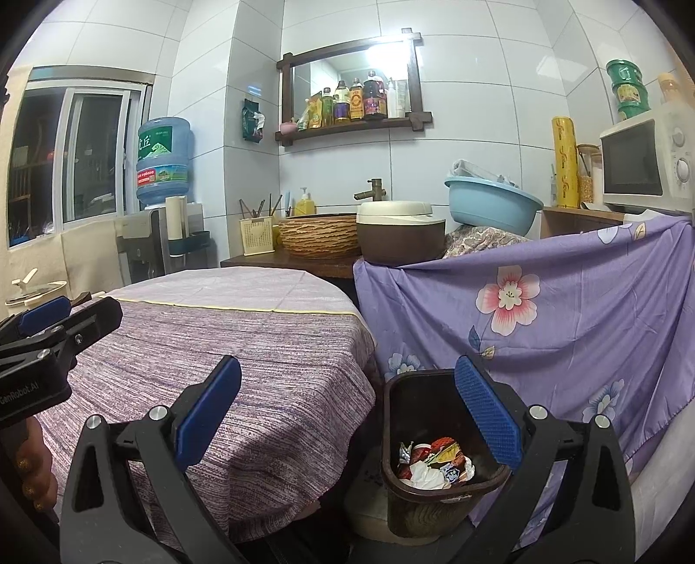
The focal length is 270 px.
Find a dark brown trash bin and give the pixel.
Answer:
(398, 438)

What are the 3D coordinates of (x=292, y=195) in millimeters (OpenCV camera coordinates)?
(-287, -441, 1315)

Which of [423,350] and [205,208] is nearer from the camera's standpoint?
[423,350]

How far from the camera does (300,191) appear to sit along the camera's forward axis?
1293 mm

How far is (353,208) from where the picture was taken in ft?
4.038

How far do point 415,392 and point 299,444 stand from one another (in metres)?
0.371

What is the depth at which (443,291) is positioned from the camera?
65.1cm

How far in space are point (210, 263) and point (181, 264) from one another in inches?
7.46

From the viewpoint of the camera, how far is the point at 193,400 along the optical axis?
74 mm

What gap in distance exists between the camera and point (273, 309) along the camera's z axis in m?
0.493

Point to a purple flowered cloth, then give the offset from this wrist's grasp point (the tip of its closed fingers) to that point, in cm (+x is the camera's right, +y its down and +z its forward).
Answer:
(564, 313), offset (43.1, 2.8, 27.1)

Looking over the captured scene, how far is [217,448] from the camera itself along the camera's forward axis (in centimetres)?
18.1

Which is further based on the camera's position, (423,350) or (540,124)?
(540,124)

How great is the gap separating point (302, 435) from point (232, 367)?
0.610ft

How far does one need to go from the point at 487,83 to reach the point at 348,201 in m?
0.901

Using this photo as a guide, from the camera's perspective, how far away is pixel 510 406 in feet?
0.232

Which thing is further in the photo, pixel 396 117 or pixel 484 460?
pixel 396 117

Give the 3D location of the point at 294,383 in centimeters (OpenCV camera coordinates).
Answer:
(-6.1, 11.7, 28.4)

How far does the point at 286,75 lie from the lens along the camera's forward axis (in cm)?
111.2
